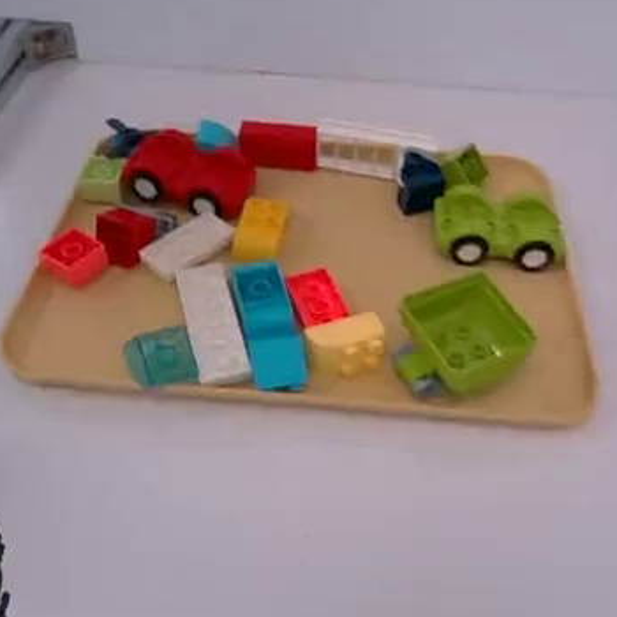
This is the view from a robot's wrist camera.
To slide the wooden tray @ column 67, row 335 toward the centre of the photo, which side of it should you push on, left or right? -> left
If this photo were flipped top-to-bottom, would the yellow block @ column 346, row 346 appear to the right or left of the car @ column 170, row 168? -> right
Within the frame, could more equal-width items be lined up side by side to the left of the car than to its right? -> no
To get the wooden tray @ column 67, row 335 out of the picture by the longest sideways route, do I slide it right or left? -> right
